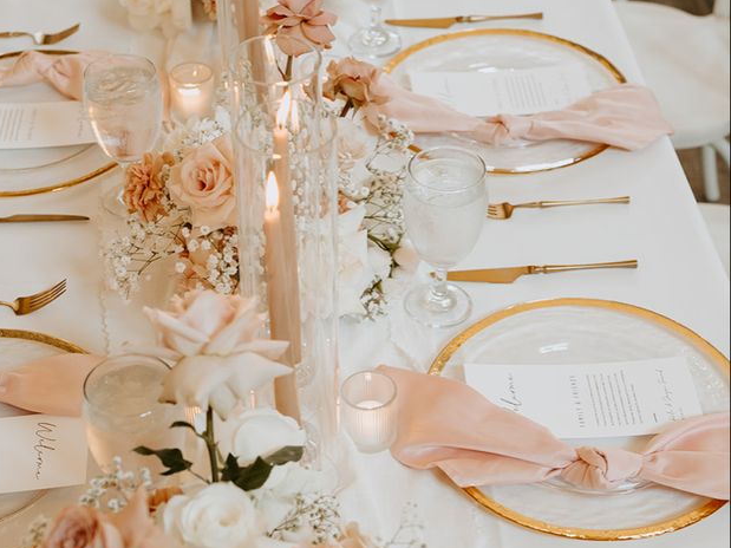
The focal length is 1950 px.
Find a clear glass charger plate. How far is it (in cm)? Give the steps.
Position in the image: (509, 59)
Endpoints: (418, 41), (605, 148)
Size in the image = sqrt((605 - 418)^2 + (148 - 41)^2) = 215 px
True size ≈ 26.8 cm
Depth = focal length * true size / size in the image = 1950 * 26.8 / 215 = 243.1 cm
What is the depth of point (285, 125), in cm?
172.8
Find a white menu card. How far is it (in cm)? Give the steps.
Position in the image: (592, 396)
Endpoints: (465, 383), (698, 403)
Size in the image = sqrt((698 - 465)^2 + (403 - 383)^2) = 234 px
True size ≈ 23.4 cm
Depth = focal length * true size / size in the image = 1950 * 23.4 / 234 = 195.0 cm
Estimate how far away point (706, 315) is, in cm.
203.5
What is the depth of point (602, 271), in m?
2.099
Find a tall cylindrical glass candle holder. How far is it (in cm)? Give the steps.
Position in the image: (292, 223)
Endpoints: (265, 38), (318, 467)
Size in the image = sqrt((318 - 265)^2 + (467 - 38)^2) = 432 px
True size ≈ 39.3 cm
Depth = focal length * true size / size in the image = 1950 * 39.3 / 432 = 177.4 cm
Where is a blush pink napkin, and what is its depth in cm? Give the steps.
Position in the image: (574, 123)
Endpoints: (365, 110), (671, 128)
Size in the image = sqrt((671 - 365)^2 + (128 - 110)^2) = 307 px
True size ≈ 35.7 cm
Depth = focal length * true size / size in the image = 1950 * 35.7 / 307 = 226.8 cm
